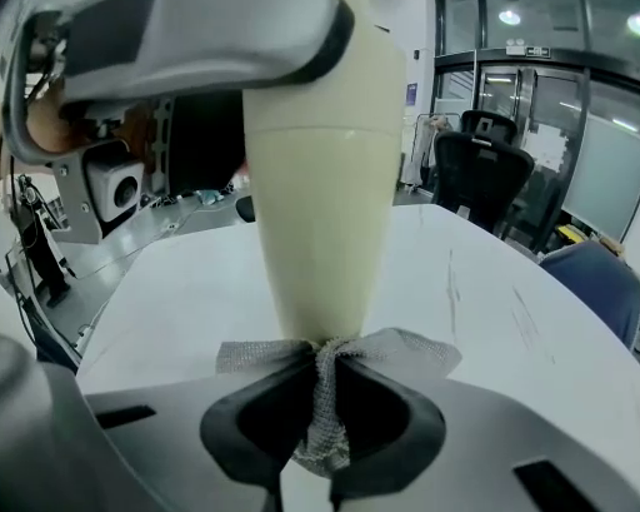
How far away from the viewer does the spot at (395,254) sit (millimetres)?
Roughly 275mm.

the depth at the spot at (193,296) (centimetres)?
Its depth is about 19.7cm.

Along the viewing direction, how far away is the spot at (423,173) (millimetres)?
3167mm, roughly.

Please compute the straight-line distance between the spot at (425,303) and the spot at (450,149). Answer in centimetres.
Just about 98.8cm.

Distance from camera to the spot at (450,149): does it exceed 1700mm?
No

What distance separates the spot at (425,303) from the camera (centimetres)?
Depth: 19.3cm.

